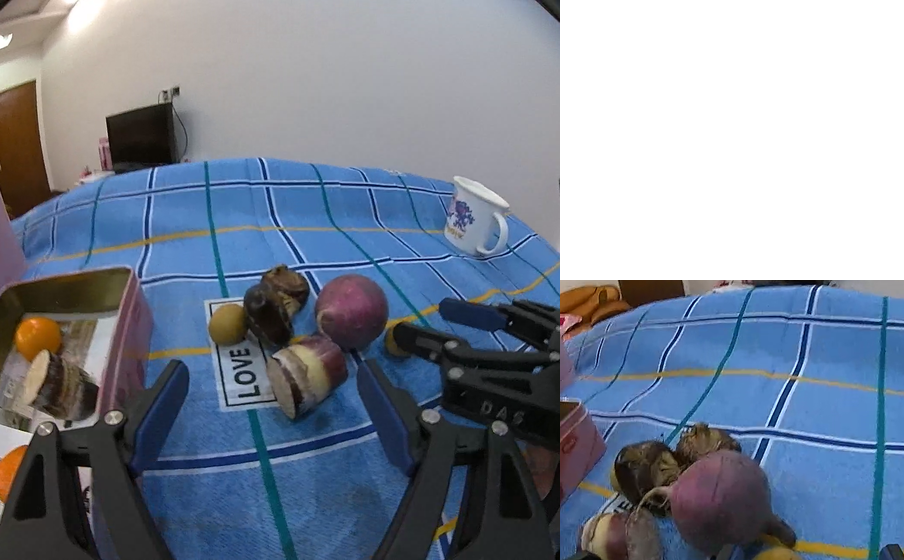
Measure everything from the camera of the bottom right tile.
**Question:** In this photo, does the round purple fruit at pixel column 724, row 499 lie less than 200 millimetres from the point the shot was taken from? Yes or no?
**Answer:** Yes.

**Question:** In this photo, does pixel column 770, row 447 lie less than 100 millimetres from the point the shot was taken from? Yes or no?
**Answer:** No.

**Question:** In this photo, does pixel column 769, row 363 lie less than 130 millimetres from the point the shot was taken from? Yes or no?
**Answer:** No.

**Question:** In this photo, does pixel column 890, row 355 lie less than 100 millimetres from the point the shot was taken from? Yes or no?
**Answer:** No.

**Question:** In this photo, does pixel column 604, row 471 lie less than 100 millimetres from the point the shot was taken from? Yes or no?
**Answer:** No.

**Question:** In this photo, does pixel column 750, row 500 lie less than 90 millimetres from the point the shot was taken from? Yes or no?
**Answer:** No.

